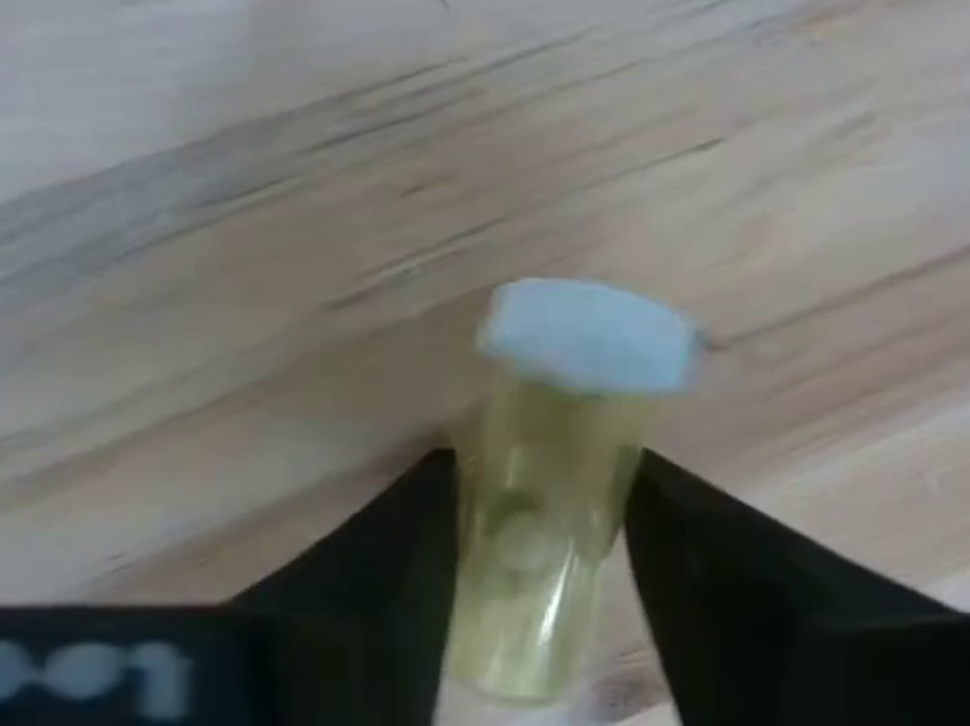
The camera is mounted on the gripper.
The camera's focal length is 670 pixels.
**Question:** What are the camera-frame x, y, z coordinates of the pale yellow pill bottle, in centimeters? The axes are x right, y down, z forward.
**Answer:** [0.9, 2.0, 9.7]

